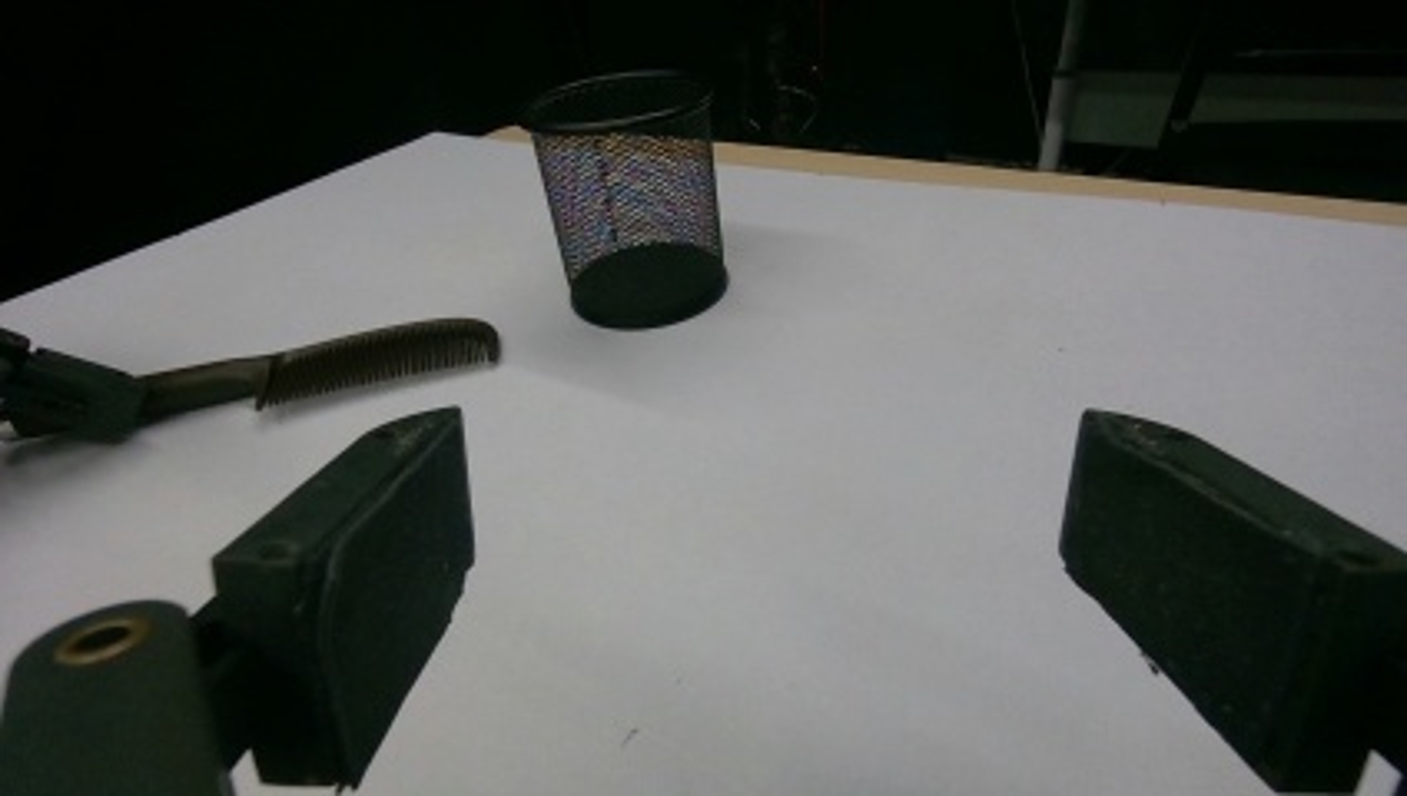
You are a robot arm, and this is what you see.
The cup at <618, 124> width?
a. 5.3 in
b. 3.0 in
b
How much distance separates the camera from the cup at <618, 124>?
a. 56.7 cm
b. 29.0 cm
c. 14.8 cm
b
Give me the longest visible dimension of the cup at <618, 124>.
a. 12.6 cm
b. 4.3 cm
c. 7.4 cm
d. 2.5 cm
a
